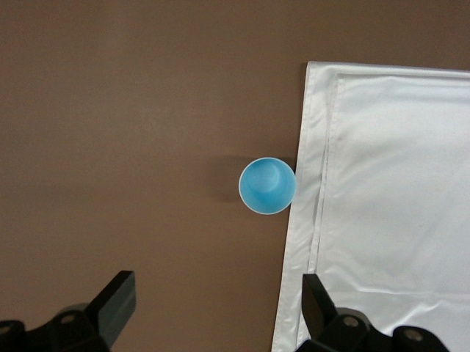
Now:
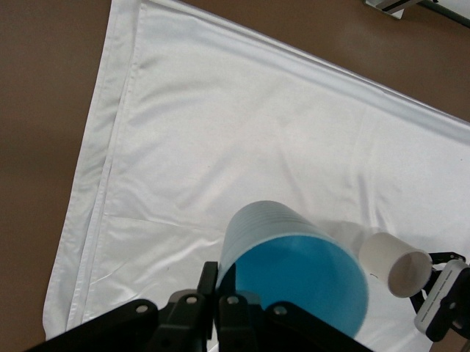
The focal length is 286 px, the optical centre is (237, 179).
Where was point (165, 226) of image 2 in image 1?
[378, 296]
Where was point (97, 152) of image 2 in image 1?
[304, 231]
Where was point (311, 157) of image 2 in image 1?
out of view
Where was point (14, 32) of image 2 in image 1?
[224, 137]
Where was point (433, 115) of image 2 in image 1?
out of view
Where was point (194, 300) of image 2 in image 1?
on the gripper
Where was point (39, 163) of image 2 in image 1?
[252, 251]
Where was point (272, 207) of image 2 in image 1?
out of view
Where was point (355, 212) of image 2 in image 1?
out of view
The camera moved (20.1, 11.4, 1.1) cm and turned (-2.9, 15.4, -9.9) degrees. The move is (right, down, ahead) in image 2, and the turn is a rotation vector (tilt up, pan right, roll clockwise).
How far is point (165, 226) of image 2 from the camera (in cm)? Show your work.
Same point in image 1: (378, 296)
Lens distortion: small
Without the rotation = (378, 296) rotated by (2.9, -15.4, 9.9) degrees = (272, 285)
Shift in x = 272 − 165 = 107 px
Pixels from centre = 272 − 237 = 35 px
Depth = (focal length × move right − pixels from centre × move ahead) ÷ shift = (286 × 20.1 − 35 × 1.1) ÷ 107 = (5748.6 − 38.5) ÷ 107 = 5710.1 ÷ 107 = 53.4 cm
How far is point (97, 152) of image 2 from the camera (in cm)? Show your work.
Same point in image 1: (304, 231)
Lens distortion: small
Without the rotation = (304, 231) rotated by (2.9, -15.4, 9.9) degrees = (218, 219)
Shift in x = 218 − 97 = 121 px
Pixels from centre = 218 − 237 = -19 px
Depth = (focal length × move right − pixels from centre × move ahead) ÷ shift = (286 × 20.1 − (-19) × 1.1) ÷ 121 = (5748.6 − (-20.9)) ÷ 121 = 5769.5 ÷ 121 = 47.7 cm
